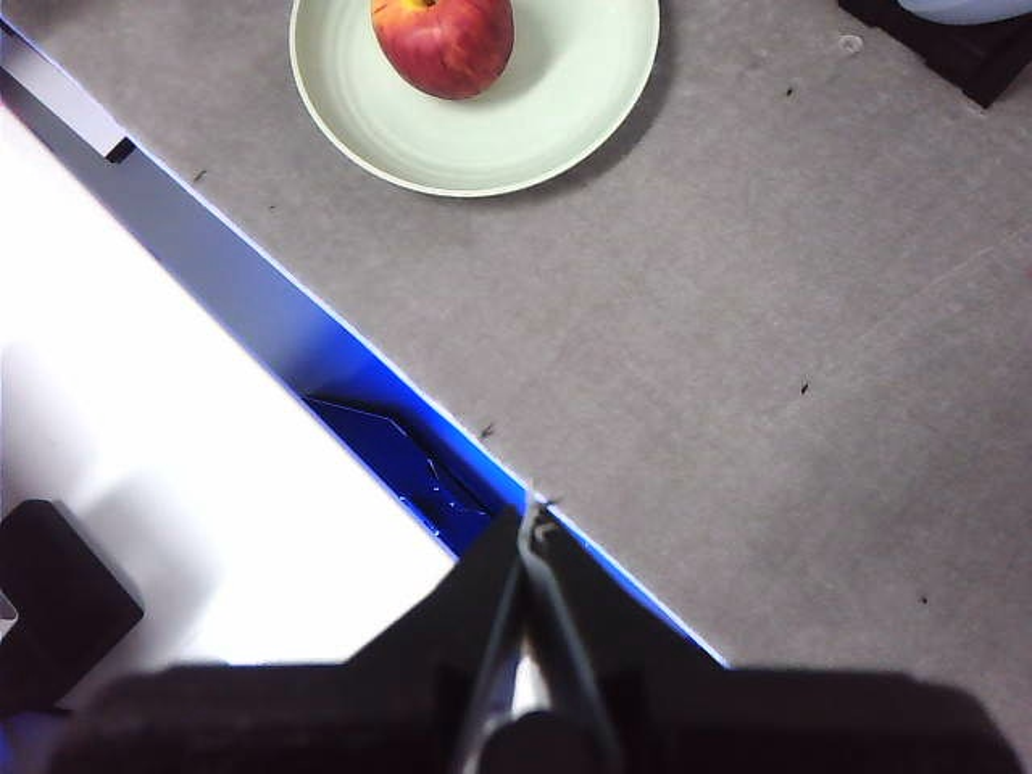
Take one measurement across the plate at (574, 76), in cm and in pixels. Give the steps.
Physical size ≈ 17.7 cm
Edges: (302, 98), (637, 98)
Size in the image = 637 − 302 = 335 px
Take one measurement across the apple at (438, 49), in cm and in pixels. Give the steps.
Physical size ≈ 6.5 cm
Edges: (382, 49), (511, 49)
Size in the image = 511 − 382 = 129 px
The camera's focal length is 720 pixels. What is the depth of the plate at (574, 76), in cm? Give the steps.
Distance = focal length × physical size / size in the image = 720 × 17.7 / 335 = 38.0 cm
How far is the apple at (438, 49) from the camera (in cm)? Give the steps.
Distance = focal length × physical size / size in the image = 720 × 6.5 / 129 = 36.3 cm
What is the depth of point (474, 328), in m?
0.385
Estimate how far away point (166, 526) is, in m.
0.371
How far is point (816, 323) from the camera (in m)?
0.374
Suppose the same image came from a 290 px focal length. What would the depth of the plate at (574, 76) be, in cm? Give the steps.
Distance = focal length × physical size / size in the image = 290 × 17.7 / 335 = 15.3 cm
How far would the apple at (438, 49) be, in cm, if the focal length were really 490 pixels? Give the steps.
Distance = focal length × physical size / size in the image = 490 × 6.5 / 129 = 24.7 cm
